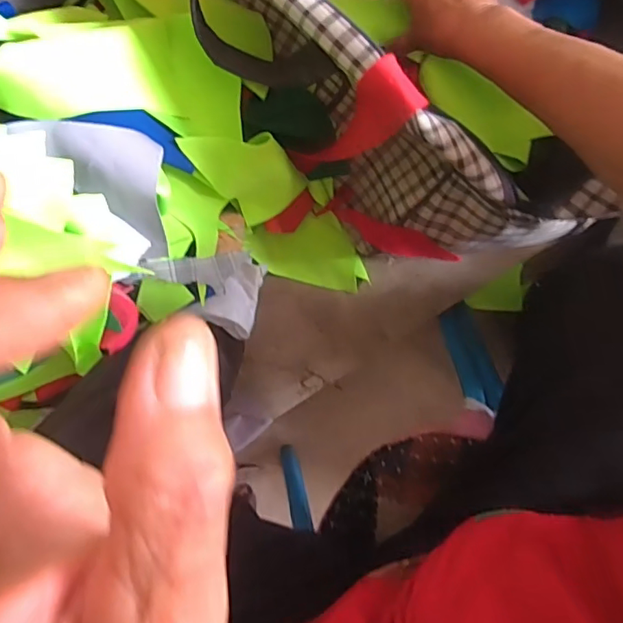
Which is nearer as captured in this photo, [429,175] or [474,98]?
[429,175]

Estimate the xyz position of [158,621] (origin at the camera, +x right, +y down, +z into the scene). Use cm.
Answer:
(-2.6, 5.0, 9.9)

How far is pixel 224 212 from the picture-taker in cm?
52.0

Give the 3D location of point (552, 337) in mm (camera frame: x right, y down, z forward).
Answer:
(187, 16, 426)

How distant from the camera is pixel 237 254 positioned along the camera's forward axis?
0.510 metres

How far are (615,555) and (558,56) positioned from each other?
290mm

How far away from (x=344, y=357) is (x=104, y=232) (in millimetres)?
367

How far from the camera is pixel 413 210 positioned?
492 millimetres

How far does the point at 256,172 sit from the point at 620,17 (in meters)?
0.375

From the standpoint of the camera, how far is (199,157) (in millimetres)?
447

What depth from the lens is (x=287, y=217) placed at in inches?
22.26

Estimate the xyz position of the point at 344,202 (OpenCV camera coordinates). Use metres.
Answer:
(0.035, -0.121, 0.559)

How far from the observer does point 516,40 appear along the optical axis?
366 millimetres

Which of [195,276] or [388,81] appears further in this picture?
[195,276]

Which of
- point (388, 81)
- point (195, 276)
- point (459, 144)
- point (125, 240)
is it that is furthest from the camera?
point (195, 276)

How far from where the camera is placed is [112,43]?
40.8 centimetres

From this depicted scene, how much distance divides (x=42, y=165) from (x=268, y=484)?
24.15 inches

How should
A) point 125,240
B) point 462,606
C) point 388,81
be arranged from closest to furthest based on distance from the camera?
point 462,606, point 388,81, point 125,240

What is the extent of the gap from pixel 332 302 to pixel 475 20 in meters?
0.352

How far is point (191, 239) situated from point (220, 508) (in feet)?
1.284

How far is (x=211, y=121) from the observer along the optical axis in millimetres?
460

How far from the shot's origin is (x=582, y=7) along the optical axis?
0.477 meters

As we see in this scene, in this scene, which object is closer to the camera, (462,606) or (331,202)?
(462,606)
